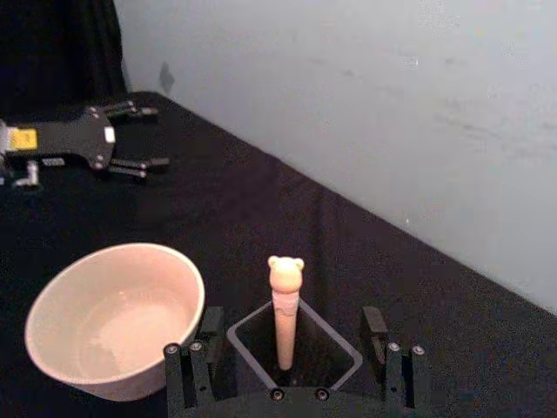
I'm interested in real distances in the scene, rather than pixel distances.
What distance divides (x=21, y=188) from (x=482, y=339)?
0.48 meters

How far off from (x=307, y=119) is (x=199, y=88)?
29.5 cm

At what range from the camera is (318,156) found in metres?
0.54

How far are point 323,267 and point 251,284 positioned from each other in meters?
0.09

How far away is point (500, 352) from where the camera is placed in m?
0.33

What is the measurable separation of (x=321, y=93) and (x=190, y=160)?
248 mm

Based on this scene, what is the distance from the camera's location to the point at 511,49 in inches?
12.29

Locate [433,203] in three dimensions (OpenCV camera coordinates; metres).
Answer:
(0.199, -0.007, 0.431)

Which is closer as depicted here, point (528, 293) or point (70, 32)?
point (528, 293)

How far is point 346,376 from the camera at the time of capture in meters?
0.18

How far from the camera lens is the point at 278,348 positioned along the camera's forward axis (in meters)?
0.23

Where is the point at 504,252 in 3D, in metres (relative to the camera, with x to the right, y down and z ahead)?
(0.262, 0.049, 0.390)

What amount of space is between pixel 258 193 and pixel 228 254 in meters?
0.13

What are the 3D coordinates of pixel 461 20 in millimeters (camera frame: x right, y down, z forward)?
(181, -184, 331)

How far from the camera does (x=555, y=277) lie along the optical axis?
1.188 ft

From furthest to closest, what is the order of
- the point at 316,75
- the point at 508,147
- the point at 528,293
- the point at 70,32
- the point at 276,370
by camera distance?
the point at 70,32, the point at 316,75, the point at 528,293, the point at 508,147, the point at 276,370

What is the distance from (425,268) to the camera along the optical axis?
1.352 feet

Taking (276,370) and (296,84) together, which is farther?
(296,84)

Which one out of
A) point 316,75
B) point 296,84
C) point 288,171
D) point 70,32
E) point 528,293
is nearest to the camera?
point 528,293

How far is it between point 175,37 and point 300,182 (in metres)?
0.42

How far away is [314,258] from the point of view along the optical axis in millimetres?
417

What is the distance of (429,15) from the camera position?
1.145 ft
